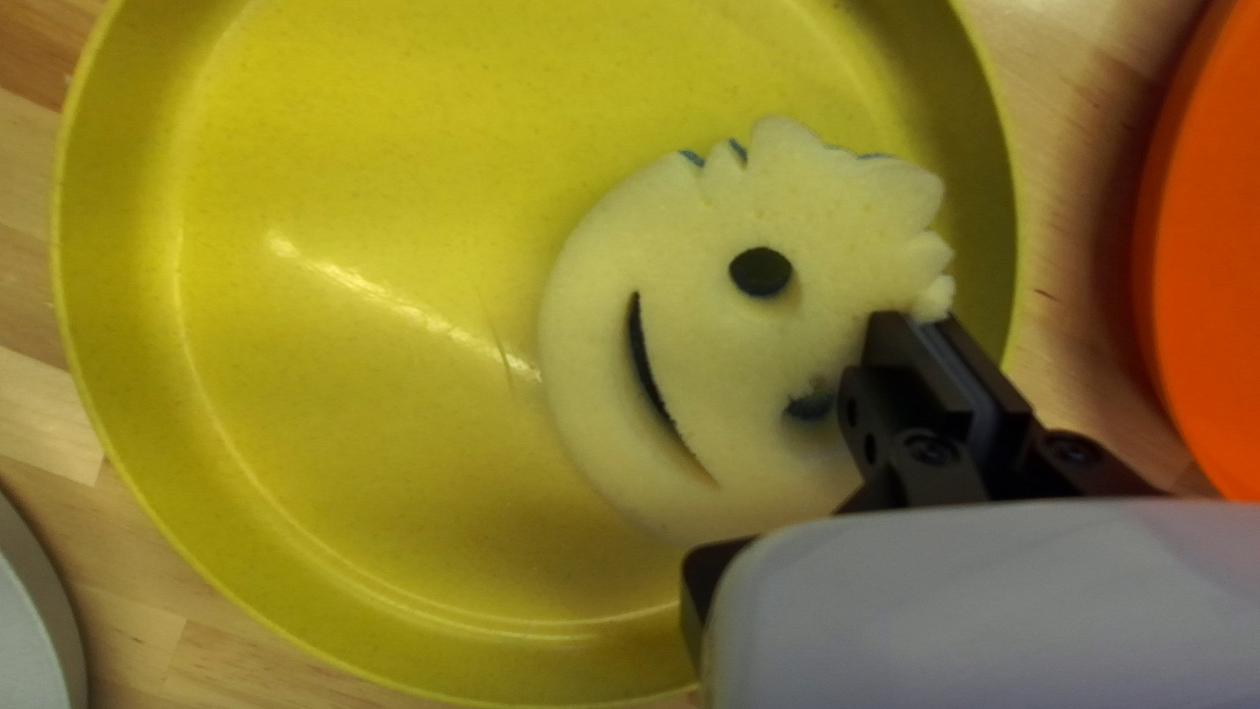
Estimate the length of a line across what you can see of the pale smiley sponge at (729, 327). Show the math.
Actual size ≈ 10.2 cm
Opposite edges: (630, 518), (826, 144)
Apparent size = √((826 - 630)² + (518 - 144)²) = 422 px
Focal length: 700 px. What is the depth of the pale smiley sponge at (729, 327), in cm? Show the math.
Depth = focal length × actual size / apparent size = 700 × 10.2 / 422 = 16.9 cm
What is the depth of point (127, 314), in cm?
18.6
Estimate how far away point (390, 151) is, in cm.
18.8
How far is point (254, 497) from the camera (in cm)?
21.3
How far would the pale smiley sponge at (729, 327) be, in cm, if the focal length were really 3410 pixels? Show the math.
Depth = focal length × actual size / apparent size = 3410 × 10.2 / 422 = 82.4 cm
